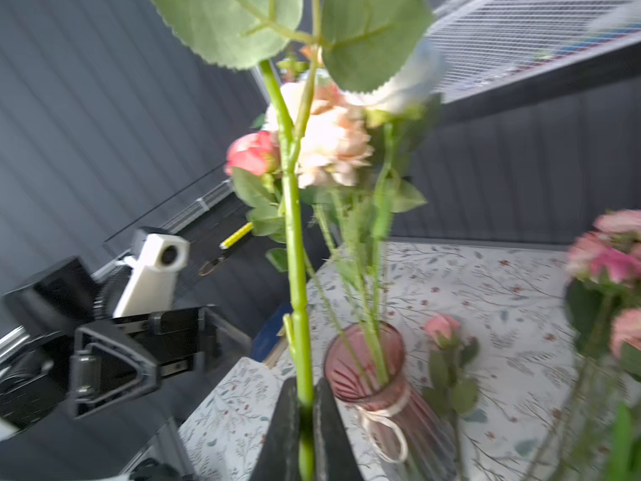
how far the spot at (147,114) from the spot at (225,92)
Give it in mm. Format: JSON
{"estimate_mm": 214}
Which is at a greater distance from the camera, the spot at (262,49) or the spot at (540,134)? Format: JSON
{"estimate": "spot at (540,134)"}
Report the depth value at the spot at (147,114). Give it in mm. Format: JSON
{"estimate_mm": 647}
Depth to the spot at (382,34), please. Give it in mm. Format: JSON
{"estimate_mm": 81}
